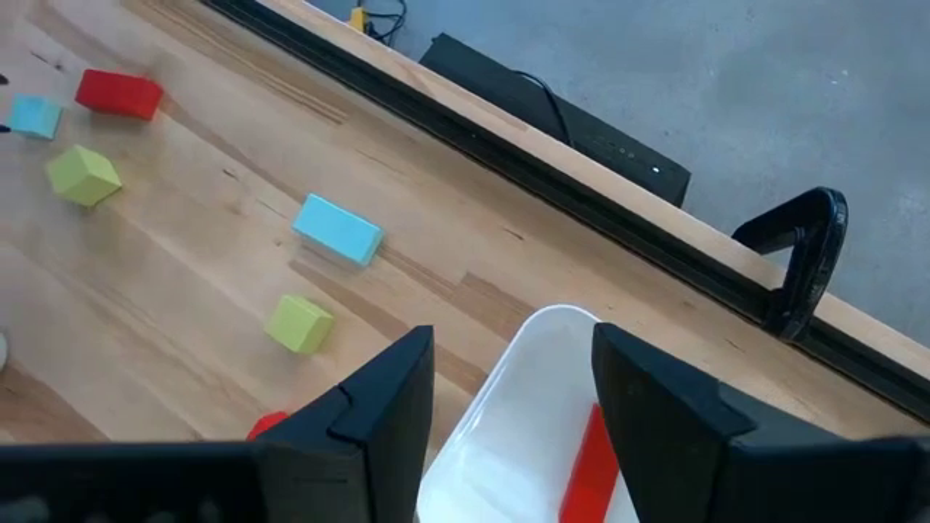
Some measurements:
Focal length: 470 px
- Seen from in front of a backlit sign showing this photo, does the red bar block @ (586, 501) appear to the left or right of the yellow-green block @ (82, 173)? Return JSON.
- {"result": "right"}
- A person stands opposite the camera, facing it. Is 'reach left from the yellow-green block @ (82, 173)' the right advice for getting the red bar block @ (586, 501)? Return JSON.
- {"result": "yes"}
